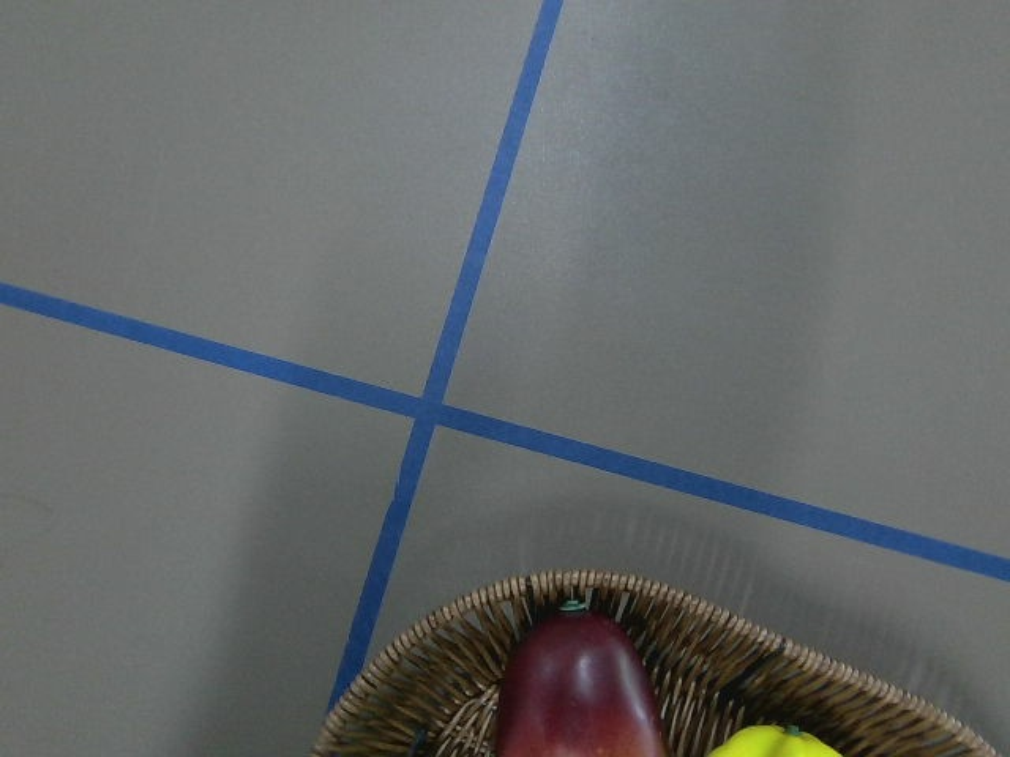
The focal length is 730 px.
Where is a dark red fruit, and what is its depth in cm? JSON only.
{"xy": [576, 697], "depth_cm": 26.9}
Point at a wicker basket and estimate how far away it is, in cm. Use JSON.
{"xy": [728, 674], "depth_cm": 30.2}
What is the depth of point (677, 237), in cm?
35.8
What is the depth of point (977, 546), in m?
0.335
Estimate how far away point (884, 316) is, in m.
0.352
